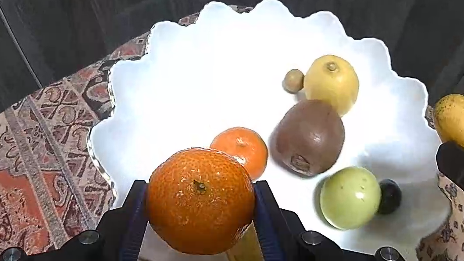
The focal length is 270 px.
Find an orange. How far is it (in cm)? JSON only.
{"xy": [199, 193], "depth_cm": 9.5}
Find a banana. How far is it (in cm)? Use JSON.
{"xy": [245, 256], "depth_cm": 13.5}
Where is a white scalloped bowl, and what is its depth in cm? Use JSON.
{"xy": [208, 76], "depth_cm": 25.3}
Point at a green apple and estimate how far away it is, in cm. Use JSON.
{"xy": [350, 195], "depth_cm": 15.9}
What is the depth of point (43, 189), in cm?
21.1
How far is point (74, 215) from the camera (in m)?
0.199
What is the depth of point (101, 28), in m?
0.338
